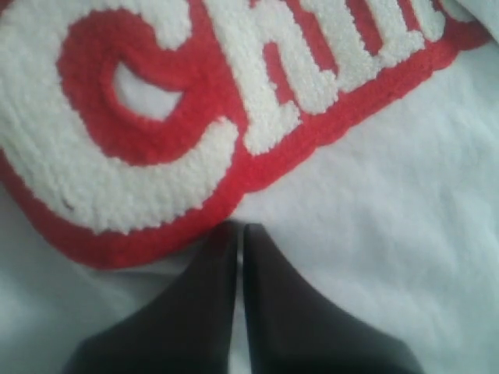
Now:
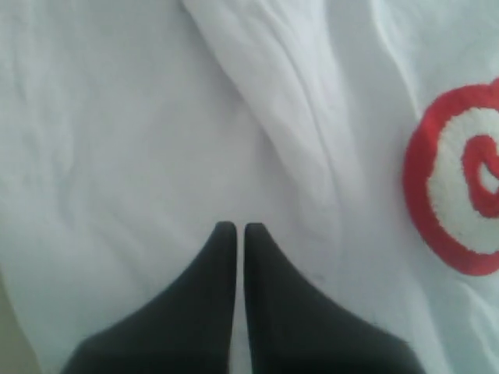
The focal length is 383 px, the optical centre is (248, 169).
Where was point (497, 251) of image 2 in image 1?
[211, 195]
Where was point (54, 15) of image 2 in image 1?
out of view
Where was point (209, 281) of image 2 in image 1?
on the gripper
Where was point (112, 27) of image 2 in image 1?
out of view
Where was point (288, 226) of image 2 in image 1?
out of view
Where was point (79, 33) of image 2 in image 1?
out of view
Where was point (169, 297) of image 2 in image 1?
on the gripper
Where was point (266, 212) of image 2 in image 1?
out of view
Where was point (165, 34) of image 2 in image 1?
out of view
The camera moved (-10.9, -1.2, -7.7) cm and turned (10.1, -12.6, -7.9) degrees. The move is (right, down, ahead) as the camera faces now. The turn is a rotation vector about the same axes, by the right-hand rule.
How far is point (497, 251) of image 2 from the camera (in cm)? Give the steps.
Same point in image 1: (211, 195)
Lens distortion: small
Without the rotation = (211, 195) rotated by (-10.1, 12.6, 7.9) degrees = (288, 265)
Parallax in x = 288 − 497 = -209 px
Pixels from centre = 288 − 248 = 40 px
Depth = (focal length × move right − pixels from centre × move ahead) / parallax = (383 × (-10.9) − 40 × (-7.7)) / (-209) = (-4174.7 − (-308)) / (-209) = -3866.7 / (-209) = 18.5 cm
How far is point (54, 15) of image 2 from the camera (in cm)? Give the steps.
Same point in image 1: out of view, so can't triangulate
Depth ≈ 16.4 cm
